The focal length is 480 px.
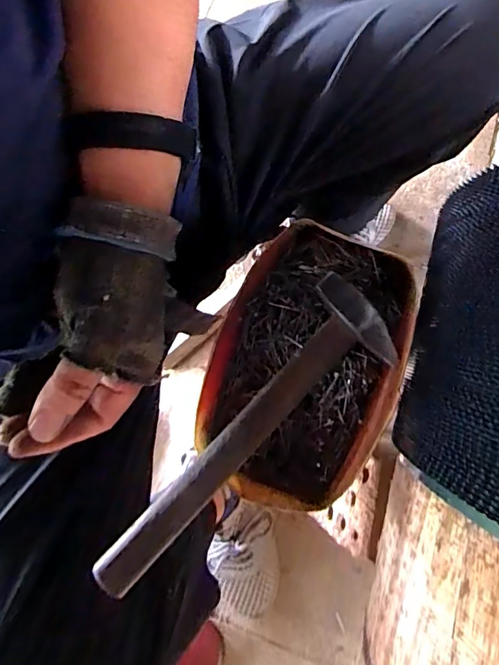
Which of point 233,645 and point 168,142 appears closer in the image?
point 168,142

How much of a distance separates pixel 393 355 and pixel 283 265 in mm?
115

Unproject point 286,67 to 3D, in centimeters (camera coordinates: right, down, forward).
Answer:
(3.4, -24.7, 39.2)

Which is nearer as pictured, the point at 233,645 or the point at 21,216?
the point at 21,216

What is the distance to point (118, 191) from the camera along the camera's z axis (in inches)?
11.41

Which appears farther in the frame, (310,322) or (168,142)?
(310,322)

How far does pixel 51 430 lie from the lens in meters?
0.298

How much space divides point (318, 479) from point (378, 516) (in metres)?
0.178

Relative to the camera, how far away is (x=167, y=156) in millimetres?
295

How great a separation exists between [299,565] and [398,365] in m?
0.592

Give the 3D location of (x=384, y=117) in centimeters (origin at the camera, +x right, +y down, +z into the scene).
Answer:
(13.1, -21.0, 41.2)

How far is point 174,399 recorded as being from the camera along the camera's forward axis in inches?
34.32

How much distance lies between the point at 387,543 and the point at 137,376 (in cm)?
23.3

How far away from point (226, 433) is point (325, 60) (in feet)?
1.056

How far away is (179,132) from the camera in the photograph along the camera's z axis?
29.4cm

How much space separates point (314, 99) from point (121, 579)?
39.2cm

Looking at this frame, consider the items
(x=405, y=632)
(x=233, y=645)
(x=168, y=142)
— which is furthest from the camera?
(x=233, y=645)

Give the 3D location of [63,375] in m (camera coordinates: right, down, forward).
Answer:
(-0.097, 0.015, 0.291)

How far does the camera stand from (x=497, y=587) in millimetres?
267

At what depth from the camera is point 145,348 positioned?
0.317 m

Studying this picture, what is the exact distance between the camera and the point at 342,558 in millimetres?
823

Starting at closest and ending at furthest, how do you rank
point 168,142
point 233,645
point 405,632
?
point 168,142
point 405,632
point 233,645

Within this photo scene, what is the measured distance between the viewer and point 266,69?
0.397 metres
